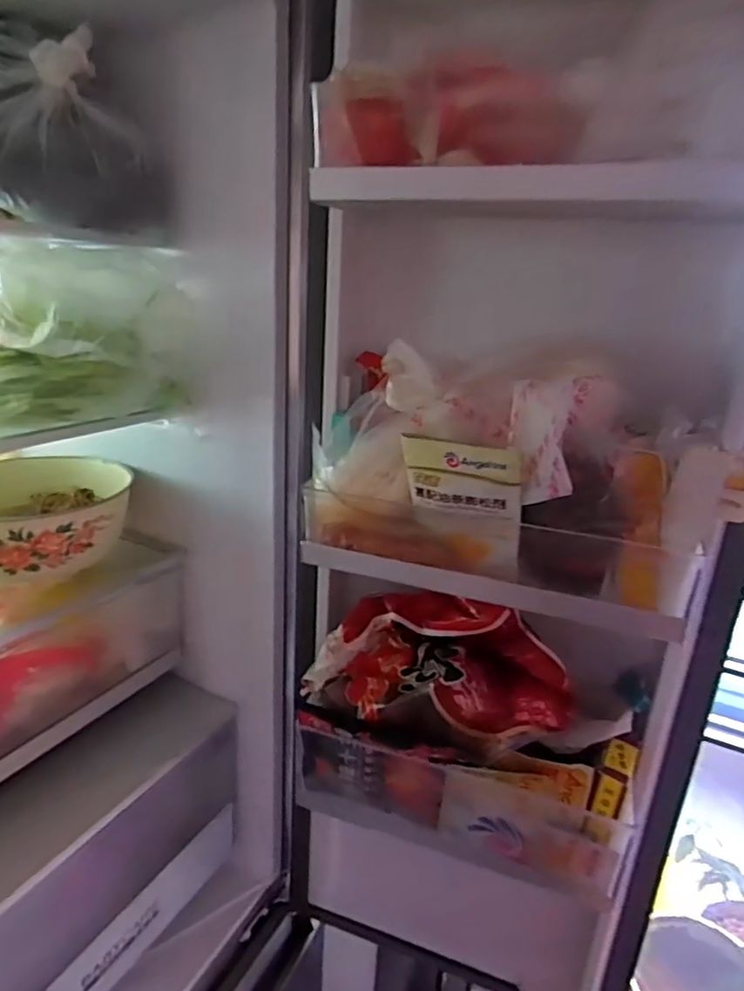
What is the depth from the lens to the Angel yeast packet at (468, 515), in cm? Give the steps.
Edges: (462, 443), (463, 569)
Actual size parallel to the image plane ≈ 9.1 cm
Apparent size = √((463 - 462)² + (569 - 443)²) = 126 px
Focal length ≈ 600 px
Depth = focal length · actual size / apparent size = 600 · 9.1 / 126 = 43.3 cm
